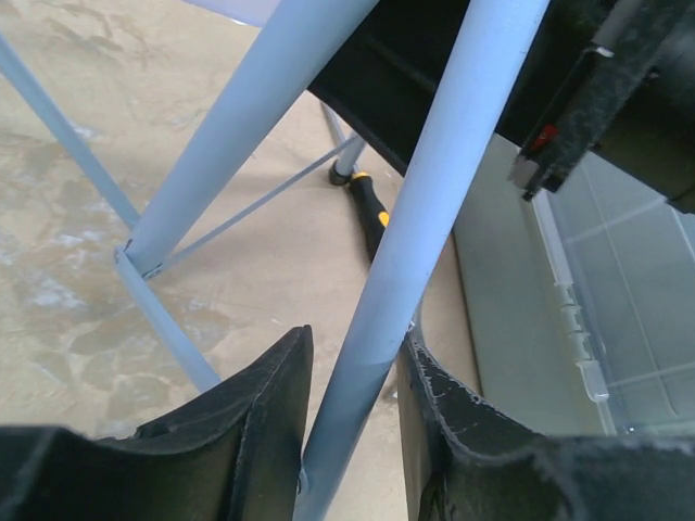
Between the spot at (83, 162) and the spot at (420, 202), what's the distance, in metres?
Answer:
Roughly 0.218 metres in a straight line.
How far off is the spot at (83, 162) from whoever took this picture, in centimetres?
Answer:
Maybe 26.2 centimetres.
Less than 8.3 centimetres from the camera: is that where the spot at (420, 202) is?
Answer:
No.
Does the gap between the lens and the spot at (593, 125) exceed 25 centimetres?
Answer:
No.
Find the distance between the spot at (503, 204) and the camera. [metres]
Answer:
Estimated at 0.401 metres.
